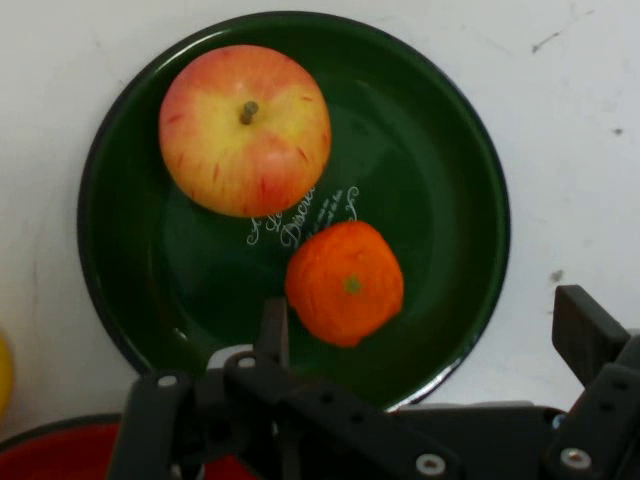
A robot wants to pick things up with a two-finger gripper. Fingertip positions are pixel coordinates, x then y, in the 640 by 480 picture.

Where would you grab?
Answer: [[259, 318], [418, 260]]

